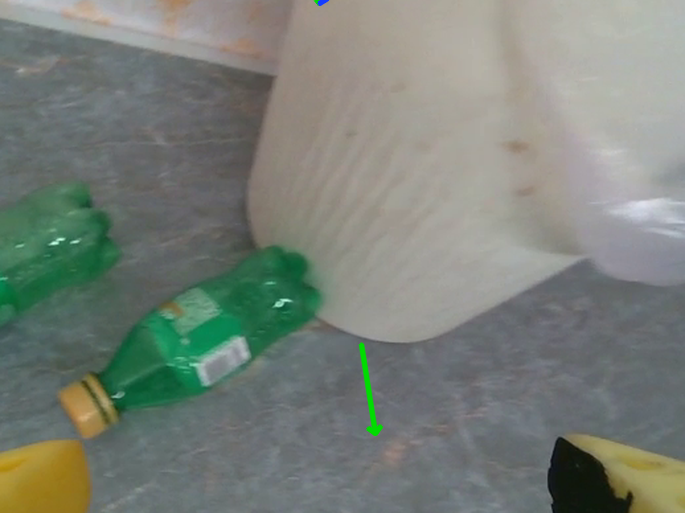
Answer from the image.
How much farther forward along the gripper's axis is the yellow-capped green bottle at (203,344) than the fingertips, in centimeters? 16.9
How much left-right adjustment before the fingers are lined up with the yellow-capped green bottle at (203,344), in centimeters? 6.1 left
